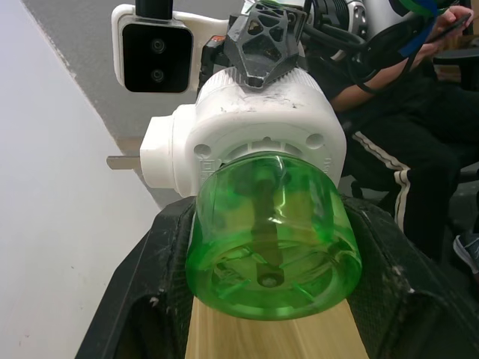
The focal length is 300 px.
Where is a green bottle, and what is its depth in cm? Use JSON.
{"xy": [273, 254], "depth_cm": 6.7}
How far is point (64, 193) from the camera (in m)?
0.366
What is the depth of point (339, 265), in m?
0.069
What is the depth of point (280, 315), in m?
0.079
